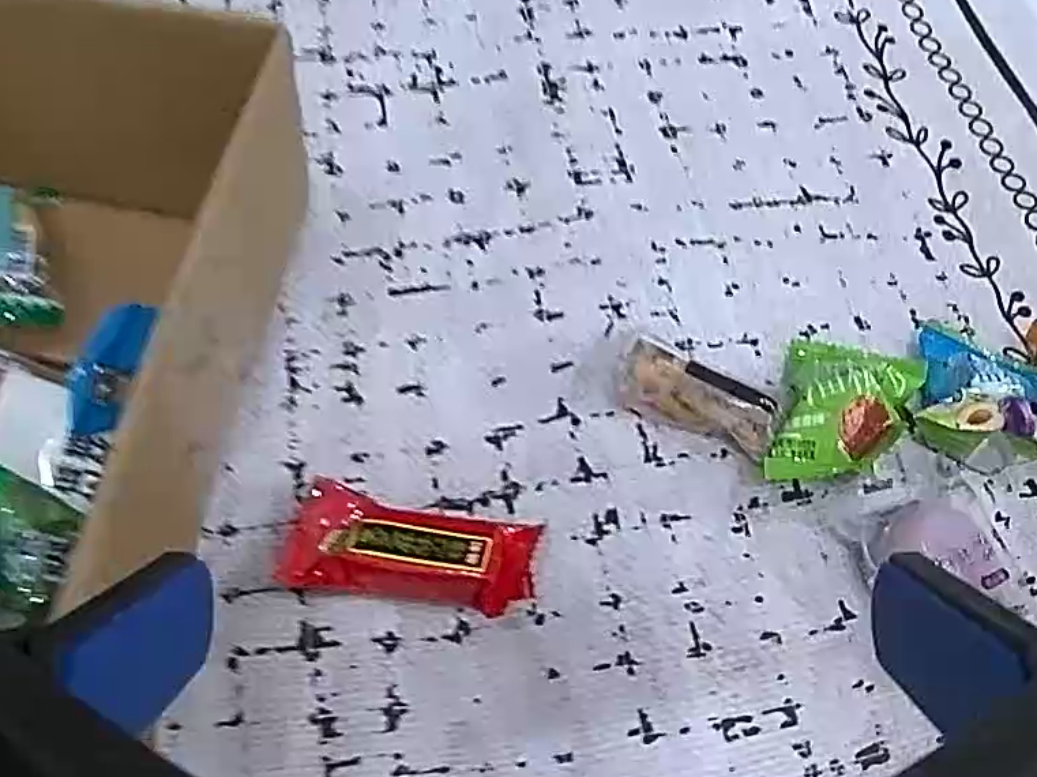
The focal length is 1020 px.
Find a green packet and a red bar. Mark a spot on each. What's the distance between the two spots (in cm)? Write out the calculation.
Green packet: pixel (836, 413), depth ≈ 28.1 cm
Red bar: pixel (409, 545), depth ≈ 27.0 cm
Difference in the image plane ≈ 12.5 cm
Depth difference = 28.1 - 27.0 = 1.1 cm
Straight-line distance = √(difference in the image plane² + depth difference²) = √(12.5² + 1.1²) = 12.5 cm
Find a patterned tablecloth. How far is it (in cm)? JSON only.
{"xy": [624, 120], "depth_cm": 38.8}
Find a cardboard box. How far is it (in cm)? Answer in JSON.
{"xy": [229, 229], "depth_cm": 24.7}
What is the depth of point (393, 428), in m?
0.31
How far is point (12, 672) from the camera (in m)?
0.08
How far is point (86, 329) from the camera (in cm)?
31.0
